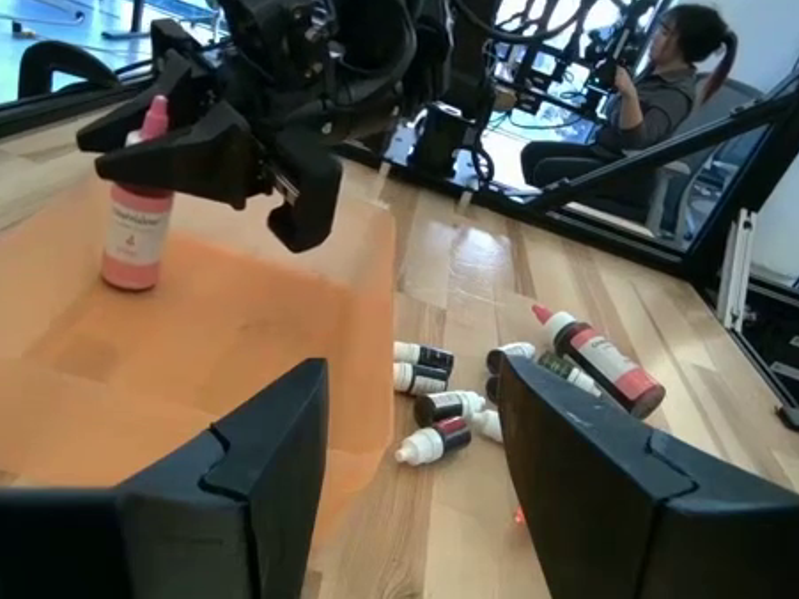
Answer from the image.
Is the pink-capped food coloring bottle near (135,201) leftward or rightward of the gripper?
Left
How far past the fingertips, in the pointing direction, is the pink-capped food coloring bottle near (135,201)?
8.8 inches
